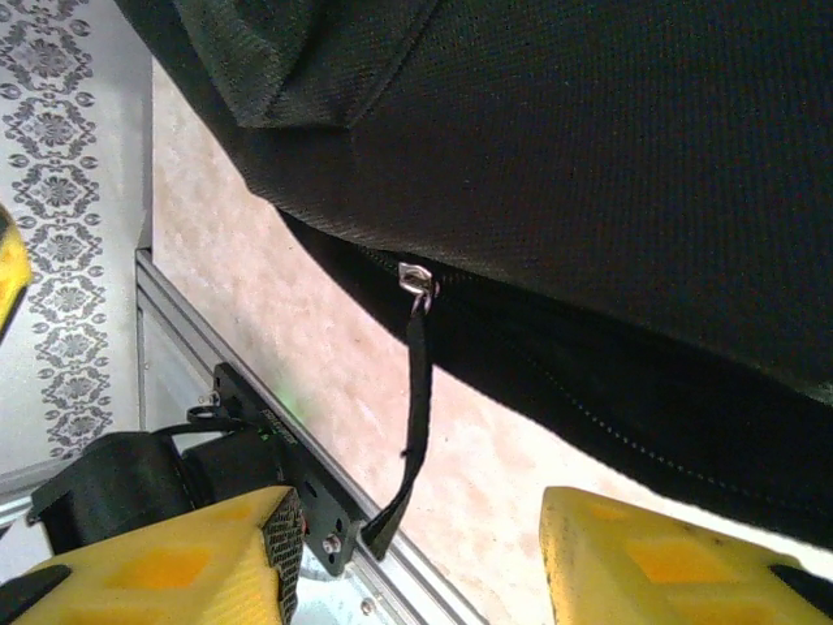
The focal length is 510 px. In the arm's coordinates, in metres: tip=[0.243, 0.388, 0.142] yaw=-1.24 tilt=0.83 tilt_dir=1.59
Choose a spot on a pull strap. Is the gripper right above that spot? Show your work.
Pull strap: at (414, 392)
Going straight down, the gripper lands at: (679, 362)
Gap right in the picture ≈ -0.012 m
Gap up in the picture ≈ 0.017 m (measured parallel to the ground, though from here the point appears below the landing spot)
Picture right, in the arm's axes = (cos(yaw), sin(yaw)) = (cos(-1.24), sin(-1.24)) = (0.325, -0.946)
Picture up, in the arm's axes = (-sin(yaw), cos(yaw)) = (0.946, 0.325)
Move = gap right × picture right + gap up × picture up = -0.012 × (0.325, -0.946) + 0.017 × (0.946, 0.325) = (0.012, 0.017) m
Goal = tip + move = (0.243, 0.388) + (0.012, 0.017) = (0.255, 0.405) m
Distance to move = √(0.012² + 0.017²) = 0.021 m
Lined up (within 0.02 m)? 0.021 ≥ 0.02, so no
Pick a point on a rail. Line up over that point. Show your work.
Rail: at (419, 577)
Going straight down, the gripper lands at: (679, 362)
Gap right in the picture ≈ -0.131 m
Gap up in the picture ≈ -0.165 m
Picture right, in the arm's axes = (cos(yaw), sin(yaw)) = (cos(-1.24), sin(-1.24)) = (0.325, -0.946)
Picture up, in the arm's axes = (-sin(yaw), cos(yaw)) = (0.946, 0.325)
Move = gap right × picture right + gap up × picture up = -0.131 × (0.325, -0.946) + (-0.165) × (0.946, 0.325) = (-0.199, 0.070) m
Goal = tip + move = (0.243, 0.388) + (-0.199, 0.070) = (0.044, 0.458) m
Distance to move = √((-0.199)² + 0.070²) = 0.211 m
Lined up before moving (within 0.02 m)? 0.211 ≥ 0.02, so no
